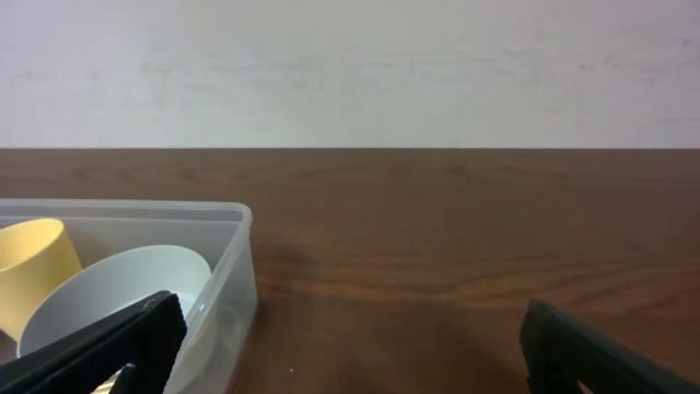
Seen from the camera, the bowl at (x=115, y=287) lies at a depth of 0.289 metres.
Seen from the wrist camera, the bowl at (x=115, y=287) is offset from the fingertips by 0.191 metres left.
